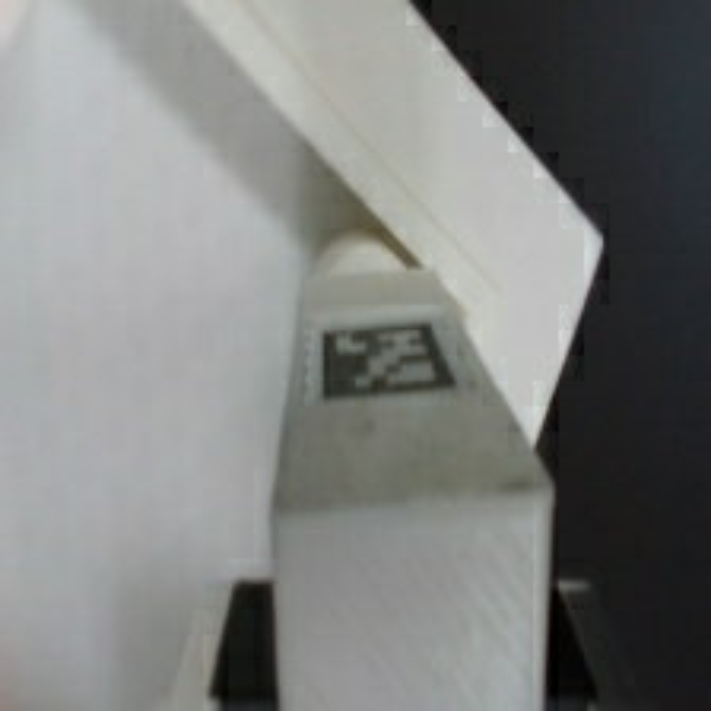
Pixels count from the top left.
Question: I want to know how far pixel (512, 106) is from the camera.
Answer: 15.0 centimeters

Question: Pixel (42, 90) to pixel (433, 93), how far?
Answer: 10.2 centimeters

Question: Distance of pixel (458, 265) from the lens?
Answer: 12.5 centimeters

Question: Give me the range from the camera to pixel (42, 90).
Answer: 13.3 centimeters

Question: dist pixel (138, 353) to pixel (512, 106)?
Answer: 11.7 centimeters

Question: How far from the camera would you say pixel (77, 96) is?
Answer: 13.4 centimeters

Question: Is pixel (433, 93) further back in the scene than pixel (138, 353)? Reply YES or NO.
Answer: NO

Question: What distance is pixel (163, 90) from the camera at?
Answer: 13.6 centimeters

